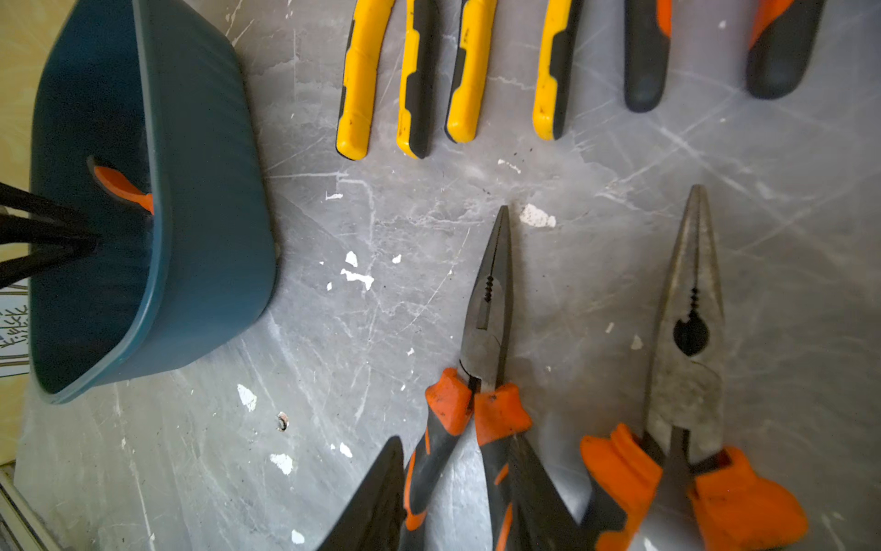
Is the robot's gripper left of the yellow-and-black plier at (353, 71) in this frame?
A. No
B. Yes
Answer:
A. No
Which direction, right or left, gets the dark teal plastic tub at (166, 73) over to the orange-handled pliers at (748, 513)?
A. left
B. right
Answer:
B. right
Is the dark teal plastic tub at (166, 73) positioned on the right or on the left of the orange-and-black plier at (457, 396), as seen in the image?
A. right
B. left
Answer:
B. left
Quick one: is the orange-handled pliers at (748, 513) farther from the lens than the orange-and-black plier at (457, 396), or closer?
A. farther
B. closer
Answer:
B. closer
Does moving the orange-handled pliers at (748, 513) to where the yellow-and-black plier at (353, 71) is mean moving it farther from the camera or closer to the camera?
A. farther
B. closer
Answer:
A. farther
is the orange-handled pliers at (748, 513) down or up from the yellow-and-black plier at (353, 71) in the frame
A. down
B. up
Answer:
A. down
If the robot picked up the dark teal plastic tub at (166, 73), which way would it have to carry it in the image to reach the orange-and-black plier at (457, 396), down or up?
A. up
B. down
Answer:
B. down
